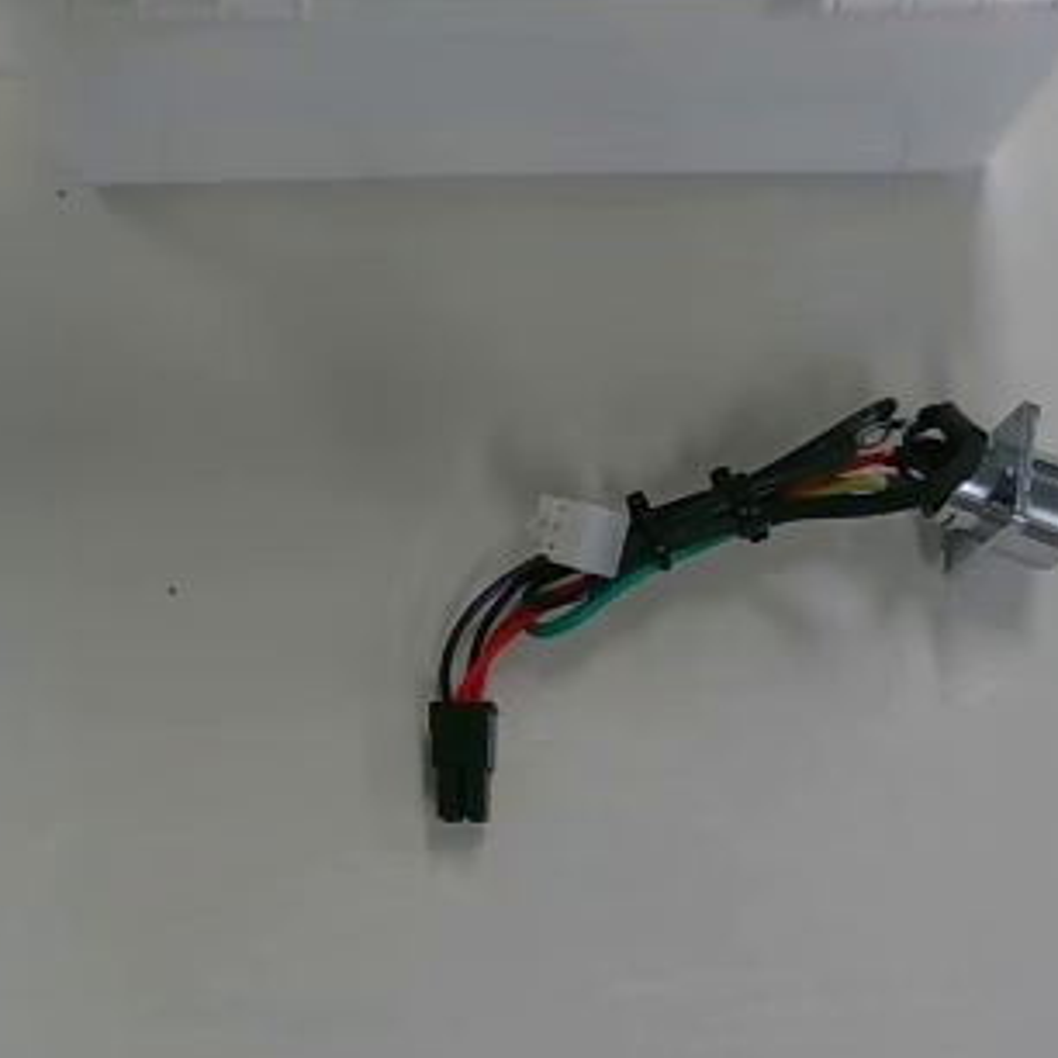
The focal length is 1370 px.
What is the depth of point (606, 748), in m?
0.310
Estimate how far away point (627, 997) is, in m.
0.294
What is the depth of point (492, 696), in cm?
31.3
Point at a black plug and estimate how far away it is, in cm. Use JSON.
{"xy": [461, 745], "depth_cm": 29.9}
